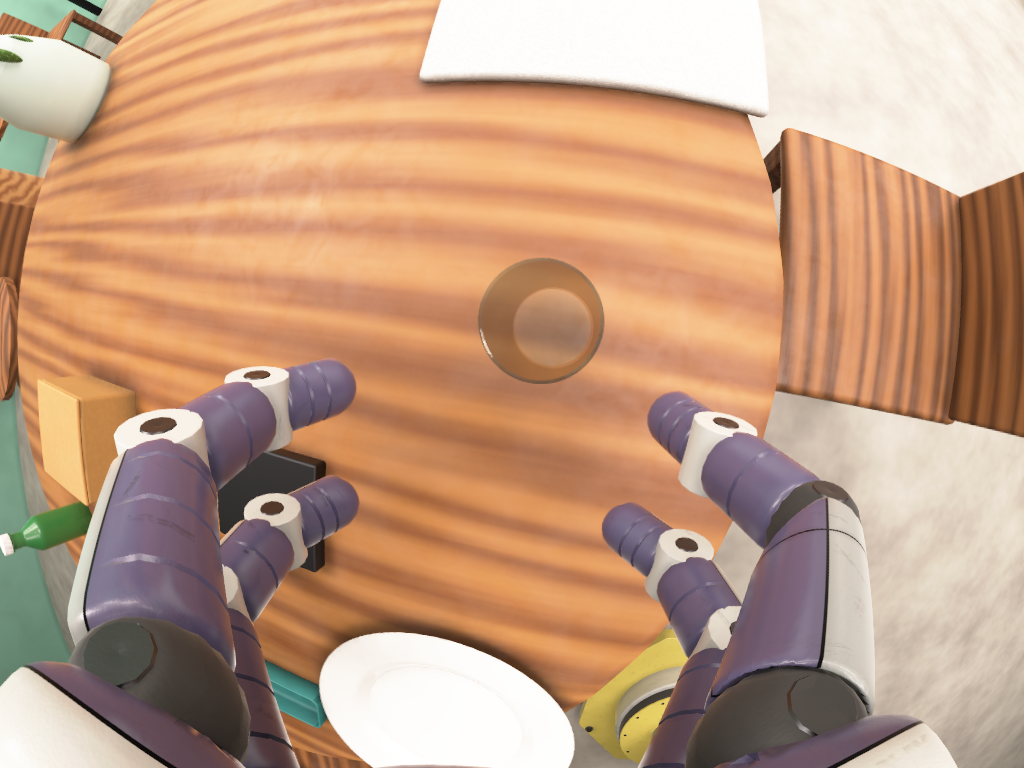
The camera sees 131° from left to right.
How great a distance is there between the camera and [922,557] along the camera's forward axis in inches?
35.95

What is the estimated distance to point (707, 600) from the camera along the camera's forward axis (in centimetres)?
14.1

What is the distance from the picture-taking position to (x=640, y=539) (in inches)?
7.33

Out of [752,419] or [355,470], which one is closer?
[752,419]

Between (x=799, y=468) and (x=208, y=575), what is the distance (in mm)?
154

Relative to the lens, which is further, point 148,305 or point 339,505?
point 148,305

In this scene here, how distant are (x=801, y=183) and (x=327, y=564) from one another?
78.7 centimetres

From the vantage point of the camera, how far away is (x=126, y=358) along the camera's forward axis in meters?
0.418

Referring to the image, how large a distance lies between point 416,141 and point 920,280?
762mm

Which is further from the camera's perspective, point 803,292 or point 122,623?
point 803,292

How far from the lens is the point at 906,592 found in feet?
3.045

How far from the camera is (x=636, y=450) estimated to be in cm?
32.5

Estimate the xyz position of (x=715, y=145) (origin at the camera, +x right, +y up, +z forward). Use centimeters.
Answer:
(16.1, 18.9, 29.4)

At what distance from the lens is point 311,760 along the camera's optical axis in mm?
796

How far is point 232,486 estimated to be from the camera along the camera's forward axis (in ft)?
1.231

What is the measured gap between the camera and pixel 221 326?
38.2cm

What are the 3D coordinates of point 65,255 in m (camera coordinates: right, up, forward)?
(-0.727, 0.209, 0.445)

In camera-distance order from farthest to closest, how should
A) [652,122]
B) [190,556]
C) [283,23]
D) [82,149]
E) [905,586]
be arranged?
1. [905,586]
2. [82,149]
3. [283,23]
4. [652,122]
5. [190,556]

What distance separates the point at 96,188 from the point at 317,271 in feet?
1.657

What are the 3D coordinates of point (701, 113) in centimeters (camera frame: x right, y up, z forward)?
(15.3, 21.8, 29.3)

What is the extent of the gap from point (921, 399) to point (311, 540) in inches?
32.59

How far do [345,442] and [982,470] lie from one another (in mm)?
1759

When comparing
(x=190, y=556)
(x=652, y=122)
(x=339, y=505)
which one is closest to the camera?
(x=190, y=556)
